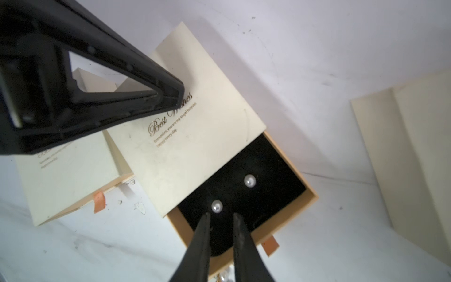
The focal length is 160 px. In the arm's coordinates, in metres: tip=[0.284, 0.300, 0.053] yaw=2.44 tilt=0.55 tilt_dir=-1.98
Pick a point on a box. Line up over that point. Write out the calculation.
Box: at (195, 116)
Spot straight below the gripper: (226, 212)
Error right in the picture ≈ -0.020 m
Error up in the picture ≈ 0.063 m
Picture right, in the arm's axes = (cos(yaw), sin(yaw)) = (cos(2.44), sin(2.44)) = (-0.764, 0.645)
Picture up, in the arm's axes = (-sin(yaw), cos(yaw)) = (-0.645, -0.764)
Move = error right × picture right + error up × picture up = -0.020 × (-0.764, 0.645) + 0.063 × (-0.645, -0.764) = (-0.025, -0.061) m
Target = tip + move = (0.284, 0.300) + (-0.025, -0.061) = (0.259, 0.239) m
Length of the move = √((-0.025)² + (-0.061)²) = 0.066 m
Lined up to begin with (within 0.02 m)? 0.066 ≥ 0.02, so no
